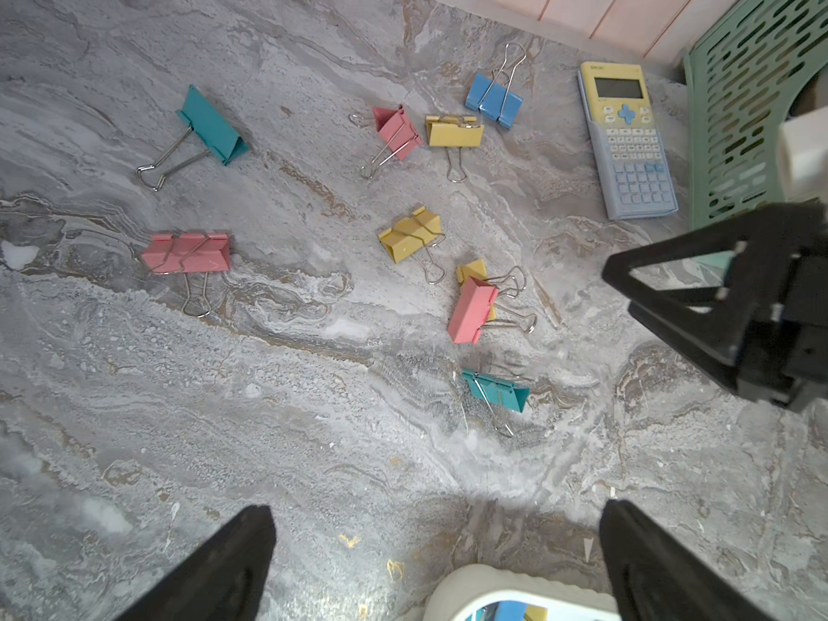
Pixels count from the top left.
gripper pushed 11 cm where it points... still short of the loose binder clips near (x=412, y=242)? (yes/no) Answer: yes
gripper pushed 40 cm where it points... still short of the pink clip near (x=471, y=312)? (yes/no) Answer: no
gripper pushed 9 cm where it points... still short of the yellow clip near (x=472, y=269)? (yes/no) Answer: yes
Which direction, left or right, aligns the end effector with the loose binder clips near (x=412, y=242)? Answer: left
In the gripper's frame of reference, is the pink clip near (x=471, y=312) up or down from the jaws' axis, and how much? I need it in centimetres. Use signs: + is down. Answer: 3.6
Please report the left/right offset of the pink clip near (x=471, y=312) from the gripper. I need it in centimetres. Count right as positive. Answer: 2.8
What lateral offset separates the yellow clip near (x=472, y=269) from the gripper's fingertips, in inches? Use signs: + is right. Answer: 1.2
